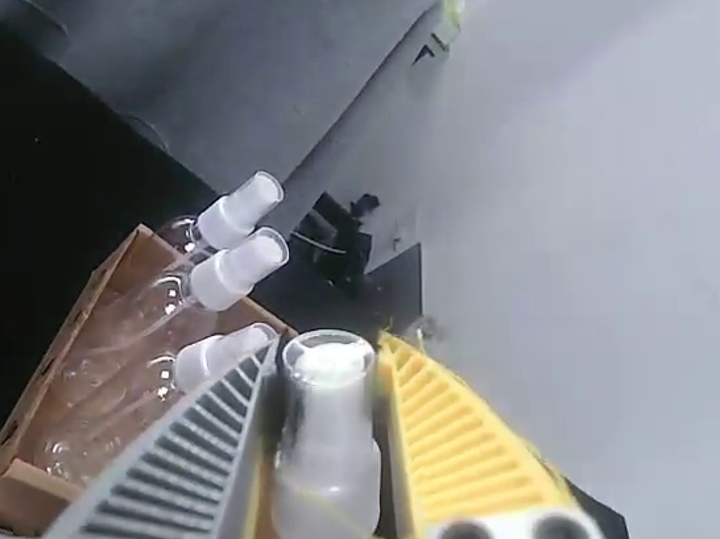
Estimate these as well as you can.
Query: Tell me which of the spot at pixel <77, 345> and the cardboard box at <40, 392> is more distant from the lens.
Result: the spot at pixel <77, 345>
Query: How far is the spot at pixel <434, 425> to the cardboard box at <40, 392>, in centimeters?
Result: ~23.7cm
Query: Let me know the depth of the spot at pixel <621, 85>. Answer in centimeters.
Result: ~121.9cm
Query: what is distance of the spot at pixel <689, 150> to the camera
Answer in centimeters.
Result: ~100.4cm
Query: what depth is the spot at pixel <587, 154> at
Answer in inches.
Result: ~47.4in
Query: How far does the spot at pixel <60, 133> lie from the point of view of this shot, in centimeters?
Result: ~43.0cm
